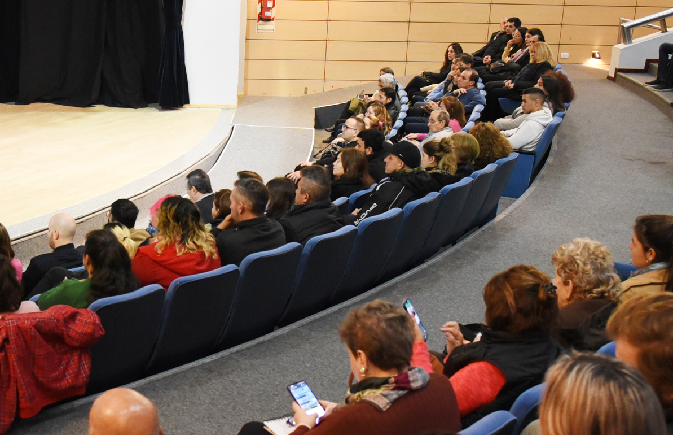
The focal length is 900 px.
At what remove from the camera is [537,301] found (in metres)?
3.01

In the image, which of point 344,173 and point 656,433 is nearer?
point 656,433

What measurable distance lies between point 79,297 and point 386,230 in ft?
6.15

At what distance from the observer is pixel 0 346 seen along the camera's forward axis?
11.2ft

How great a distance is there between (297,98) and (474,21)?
2.92m

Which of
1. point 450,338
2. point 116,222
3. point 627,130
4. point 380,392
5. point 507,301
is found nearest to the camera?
point 380,392

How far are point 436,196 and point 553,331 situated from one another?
2.35 meters

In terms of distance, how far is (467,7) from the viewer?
1418 cm

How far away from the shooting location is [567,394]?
190cm

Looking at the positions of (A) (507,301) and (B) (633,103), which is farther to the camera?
(B) (633,103)

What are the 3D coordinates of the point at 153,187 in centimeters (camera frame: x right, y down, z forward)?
(-178, -29, 863)

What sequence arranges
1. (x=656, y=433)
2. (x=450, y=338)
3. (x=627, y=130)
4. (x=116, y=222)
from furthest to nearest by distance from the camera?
(x=627, y=130) → (x=116, y=222) → (x=450, y=338) → (x=656, y=433)

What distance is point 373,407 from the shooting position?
2.46m

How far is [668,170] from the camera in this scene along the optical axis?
27.2 feet

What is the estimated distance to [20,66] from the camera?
12.6m

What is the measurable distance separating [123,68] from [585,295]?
10.1 metres

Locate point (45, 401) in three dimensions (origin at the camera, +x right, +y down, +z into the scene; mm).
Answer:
(-1192, 760, 3582)

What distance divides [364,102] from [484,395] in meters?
6.43

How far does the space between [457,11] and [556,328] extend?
1157 cm

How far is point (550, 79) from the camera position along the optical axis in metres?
8.47

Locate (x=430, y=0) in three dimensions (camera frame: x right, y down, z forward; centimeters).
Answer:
(139, -326, 1408)

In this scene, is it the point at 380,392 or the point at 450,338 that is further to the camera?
the point at 450,338

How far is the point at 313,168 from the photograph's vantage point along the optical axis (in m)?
5.33
